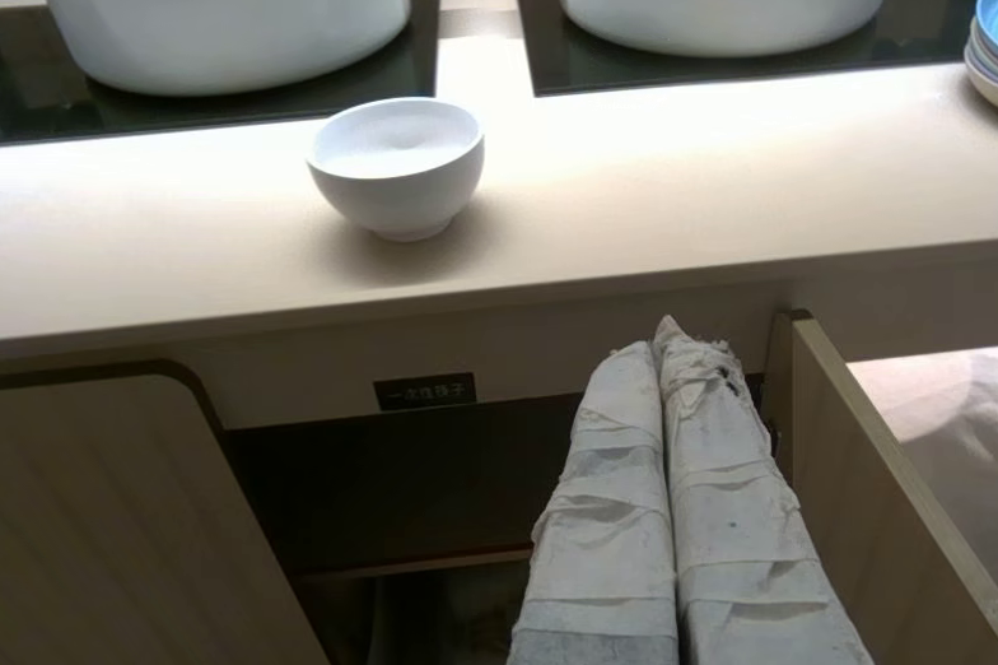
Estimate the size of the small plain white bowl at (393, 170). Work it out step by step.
Real size ~ 10.3 cm
Endpoints: (309, 170), (481, 170)
Apparent size = 481 - 309 = 172 px
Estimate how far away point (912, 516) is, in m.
0.435
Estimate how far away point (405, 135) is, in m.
0.571
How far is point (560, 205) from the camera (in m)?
0.578
